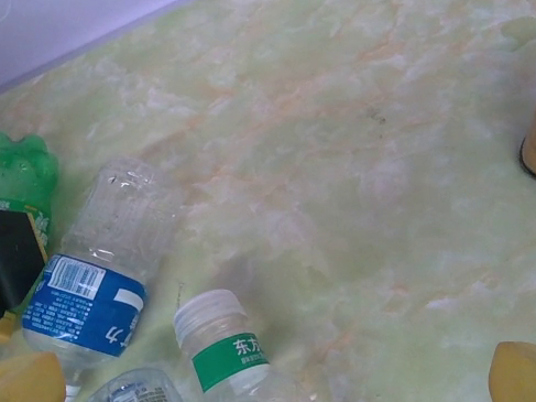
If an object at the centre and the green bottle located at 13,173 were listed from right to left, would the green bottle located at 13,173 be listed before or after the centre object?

After

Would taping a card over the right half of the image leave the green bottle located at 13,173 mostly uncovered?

Yes

